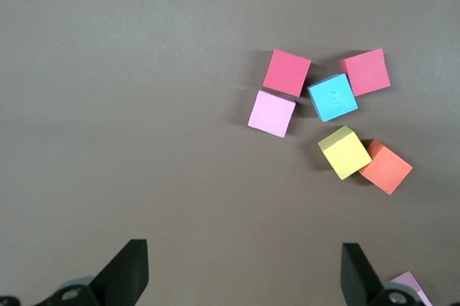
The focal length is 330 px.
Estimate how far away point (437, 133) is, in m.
0.583
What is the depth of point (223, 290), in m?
0.655
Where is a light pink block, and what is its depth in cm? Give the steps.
Position in the image: (273, 110)
Endpoints: (253, 107), (289, 120)
Span in pixels = √((289 - 253)² + (120 - 107)²) = 38 px
Actual span ≈ 6.1 cm
Depth = focal length · actual span / span in pixels = 330 · 6.1 / 38 = 53.0 cm
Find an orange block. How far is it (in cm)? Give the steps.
Position in the image: (387, 170)
Endpoints: (371, 182), (393, 153)
Span in pixels = √((393 - 371)² + (182 - 153)²) = 36 px
Actual span ≈ 6.0 cm
Depth = focal length · actual span / span in pixels = 330 · 6.0 / 36 = 55.0 cm
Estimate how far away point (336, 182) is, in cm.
60.6
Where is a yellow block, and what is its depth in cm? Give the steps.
Position in the image: (343, 149)
Endpoints: (333, 134), (356, 170)
Span in pixels = √((356 - 333)² + (170 - 134)²) = 43 px
Actual span ≈ 7.3 cm
Depth = focal length · actual span / span in pixels = 330 · 7.3 / 43 = 56.0 cm
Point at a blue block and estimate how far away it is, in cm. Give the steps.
Position in the image: (332, 97)
Endpoints: (314, 105), (351, 90)
Span in pixels = √((351 - 314)² + (105 - 90)²) = 40 px
Actual span ≈ 6.2 cm
Depth = focal length · actual span / span in pixels = 330 · 6.2 / 40 = 51.1 cm
